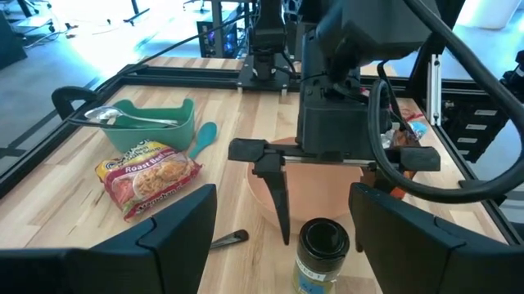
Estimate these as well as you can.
Suppose a bug flipped the camera feed horizontally. Would the red ramen packet at pixel (142,176) then show up to the left or right of the black lid? Return JSON. Answer: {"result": "right"}
In a horizontally mirrored copy of this shot, the black lid sits on which side of the red ramen packet at pixel (142,176), right or left? Return JSON. Answer: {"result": "left"}
One statement says the teal container at pixel (173,135) is right of the image centre; another says it is left. Which should be accepted, the first or the second? Return JSON. Answer: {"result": "the second"}
